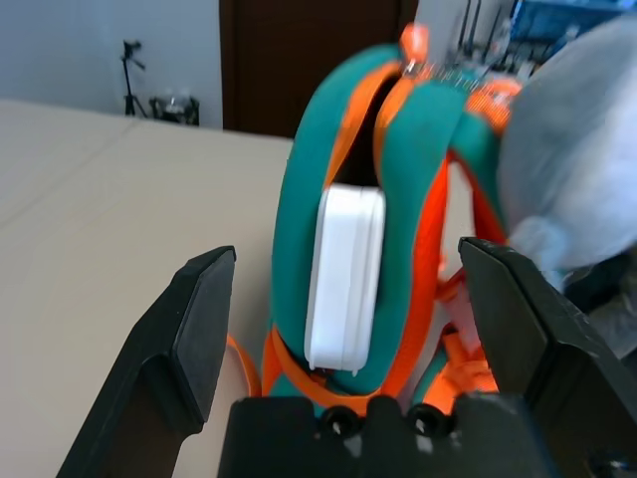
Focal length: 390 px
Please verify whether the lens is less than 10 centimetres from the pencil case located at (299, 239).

No.

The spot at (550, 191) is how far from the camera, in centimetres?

Around 14.5 centimetres.

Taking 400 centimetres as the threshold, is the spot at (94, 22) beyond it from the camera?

No.

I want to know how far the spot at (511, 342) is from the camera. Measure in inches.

Around 3.8 inches.

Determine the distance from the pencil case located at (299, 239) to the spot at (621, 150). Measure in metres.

Around 0.132 metres.

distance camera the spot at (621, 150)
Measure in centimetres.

Around 12.9 centimetres.

